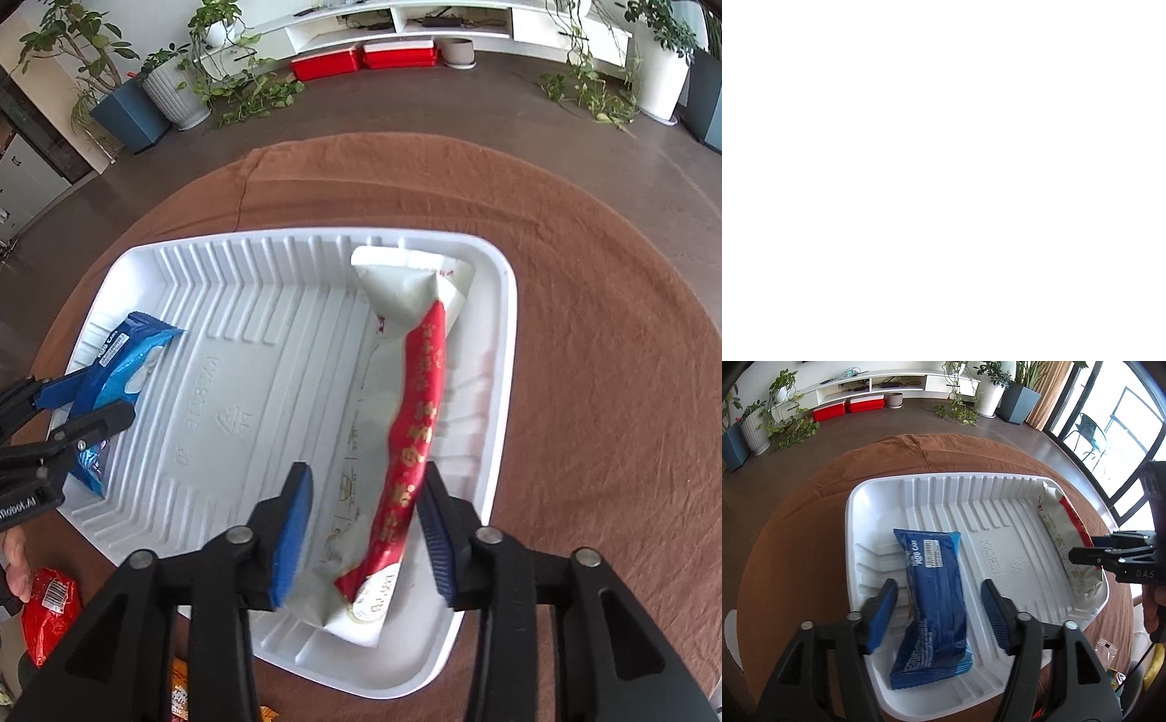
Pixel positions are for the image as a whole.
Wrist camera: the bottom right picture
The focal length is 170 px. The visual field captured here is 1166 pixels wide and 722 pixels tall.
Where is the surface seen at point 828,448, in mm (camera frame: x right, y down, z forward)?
(-846, -698, 977)

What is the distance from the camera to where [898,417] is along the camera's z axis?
132.6 cm

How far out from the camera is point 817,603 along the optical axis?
14.4 cm

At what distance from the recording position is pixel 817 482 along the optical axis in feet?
0.723

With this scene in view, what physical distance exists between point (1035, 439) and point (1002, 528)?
2434mm

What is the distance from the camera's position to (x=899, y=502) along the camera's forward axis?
20.9 cm

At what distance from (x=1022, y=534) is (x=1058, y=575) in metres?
0.084

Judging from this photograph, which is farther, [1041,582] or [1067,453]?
[1067,453]

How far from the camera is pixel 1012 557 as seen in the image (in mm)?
206

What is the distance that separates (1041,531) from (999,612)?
0.195 metres

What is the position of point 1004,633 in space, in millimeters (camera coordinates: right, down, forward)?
(32, 47, 72)

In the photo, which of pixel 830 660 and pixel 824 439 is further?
pixel 824 439

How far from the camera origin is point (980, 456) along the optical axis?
318 millimetres

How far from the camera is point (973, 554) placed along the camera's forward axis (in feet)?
0.652

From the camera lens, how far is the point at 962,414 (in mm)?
1400

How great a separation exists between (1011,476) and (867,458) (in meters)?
0.240

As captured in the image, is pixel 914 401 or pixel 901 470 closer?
pixel 901 470
